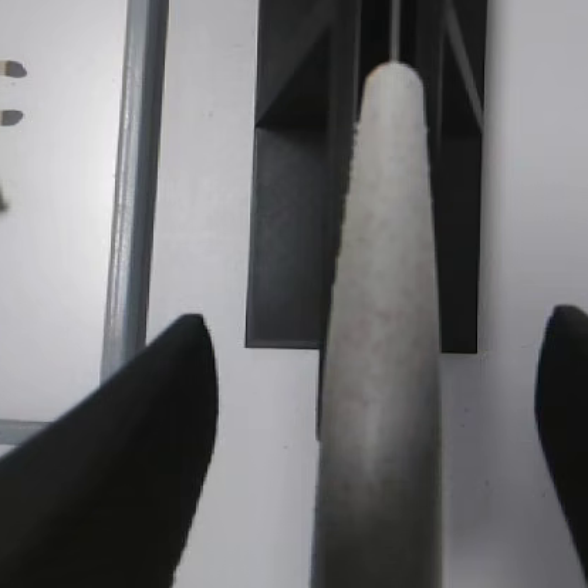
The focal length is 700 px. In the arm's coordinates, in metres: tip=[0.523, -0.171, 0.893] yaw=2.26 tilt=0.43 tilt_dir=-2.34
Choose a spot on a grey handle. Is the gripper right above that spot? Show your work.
Grey handle: at (385, 331)
Where the gripper would land: (380, 367)
Gap right in the image ≈ 0.001 m
Gap up in the image ≈ 0.009 m
Image right, in the arm's axes = (cos(yaw), sin(yaw)) = (cos(2.26), sin(2.26)) = (-0.636, 0.772)
Image up, in the arm's axes = (-sin(yaw), cos(yaw)) = (-0.772, -0.636)
Move = gap right × image right + gap up × image up = 0.001 × (-0.636, 0.772) + 0.009 × (-0.772, -0.636) = (-0.008, -0.005) m
New position = tip + move = (0.523, -0.171) + (-0.008, -0.005) = (0.515, -0.176) m
Distance to move = √((-0.008)² + (-0.005)²) = 0.009 m
Lined up (within 0.02 m)? 0.009 < 0.02, so yes
